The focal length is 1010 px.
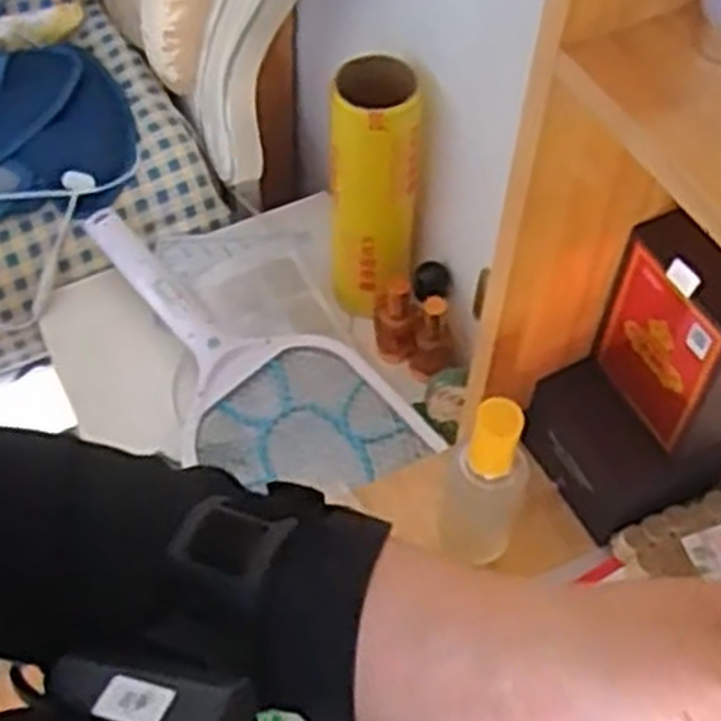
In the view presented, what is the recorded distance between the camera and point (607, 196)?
58.3 centimetres

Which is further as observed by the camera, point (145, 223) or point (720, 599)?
point (145, 223)

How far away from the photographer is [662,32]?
18.08 inches

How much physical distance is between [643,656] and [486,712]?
0.159 ft

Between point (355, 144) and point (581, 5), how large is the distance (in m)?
0.534

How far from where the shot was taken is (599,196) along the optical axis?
580mm

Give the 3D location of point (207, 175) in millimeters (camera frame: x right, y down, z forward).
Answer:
(-185, -224, 1205)

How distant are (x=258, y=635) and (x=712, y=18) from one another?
0.320 metres

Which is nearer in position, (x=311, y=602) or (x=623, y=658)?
(x=623, y=658)

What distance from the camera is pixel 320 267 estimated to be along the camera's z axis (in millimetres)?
1185

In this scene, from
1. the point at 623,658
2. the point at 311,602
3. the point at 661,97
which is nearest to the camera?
the point at 623,658

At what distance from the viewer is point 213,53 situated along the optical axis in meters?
1.116

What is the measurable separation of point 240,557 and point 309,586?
0.077 ft

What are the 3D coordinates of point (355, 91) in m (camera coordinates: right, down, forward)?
(-0.005, -0.249, 0.913)

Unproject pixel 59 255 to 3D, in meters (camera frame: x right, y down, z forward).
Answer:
(-0.345, -0.122, 1.161)

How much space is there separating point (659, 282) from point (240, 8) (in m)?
0.620

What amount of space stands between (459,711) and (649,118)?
25.9cm

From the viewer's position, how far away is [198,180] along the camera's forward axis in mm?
1202

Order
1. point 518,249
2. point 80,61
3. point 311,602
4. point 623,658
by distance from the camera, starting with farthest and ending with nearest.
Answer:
point 80,61 > point 518,249 > point 311,602 > point 623,658

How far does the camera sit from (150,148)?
1.196 metres

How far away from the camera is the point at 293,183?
1245mm

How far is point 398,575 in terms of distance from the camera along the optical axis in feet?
1.010
